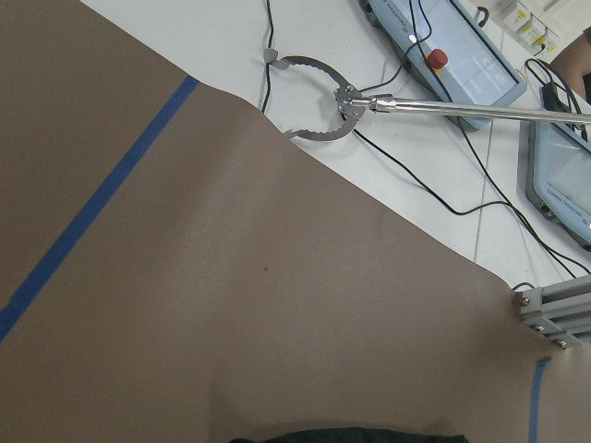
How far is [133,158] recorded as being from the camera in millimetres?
298

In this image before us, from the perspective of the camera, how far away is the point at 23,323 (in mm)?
233

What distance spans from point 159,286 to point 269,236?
0.293ft

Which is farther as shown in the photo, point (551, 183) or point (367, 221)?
point (551, 183)

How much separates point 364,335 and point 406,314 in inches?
1.94

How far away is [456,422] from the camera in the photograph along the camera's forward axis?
1.109 feet

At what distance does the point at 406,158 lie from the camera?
1.963 ft

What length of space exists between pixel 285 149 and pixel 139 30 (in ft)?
0.806

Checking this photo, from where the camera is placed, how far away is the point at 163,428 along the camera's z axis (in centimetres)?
24.5

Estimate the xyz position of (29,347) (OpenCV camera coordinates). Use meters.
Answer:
(-0.143, 0.066, 0.230)

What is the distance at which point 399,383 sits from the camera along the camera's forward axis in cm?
32.8

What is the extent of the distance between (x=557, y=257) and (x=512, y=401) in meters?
0.382

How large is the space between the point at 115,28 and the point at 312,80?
11.34 inches

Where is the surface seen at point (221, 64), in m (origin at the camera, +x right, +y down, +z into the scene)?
(-0.088, -0.189, 0.508)

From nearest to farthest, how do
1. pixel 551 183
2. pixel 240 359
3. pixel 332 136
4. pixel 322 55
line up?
pixel 240 359, pixel 332 136, pixel 322 55, pixel 551 183

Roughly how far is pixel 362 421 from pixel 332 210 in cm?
16.2

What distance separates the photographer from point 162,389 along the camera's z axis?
0.252 m

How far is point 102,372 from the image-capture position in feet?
0.791

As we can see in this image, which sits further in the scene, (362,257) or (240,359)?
(362,257)

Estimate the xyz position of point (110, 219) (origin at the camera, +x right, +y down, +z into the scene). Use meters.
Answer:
(-0.119, -0.003, 0.275)

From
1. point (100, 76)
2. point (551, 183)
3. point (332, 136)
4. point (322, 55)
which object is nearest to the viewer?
point (100, 76)

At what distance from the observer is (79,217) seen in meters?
0.267

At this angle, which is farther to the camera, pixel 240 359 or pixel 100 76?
pixel 100 76
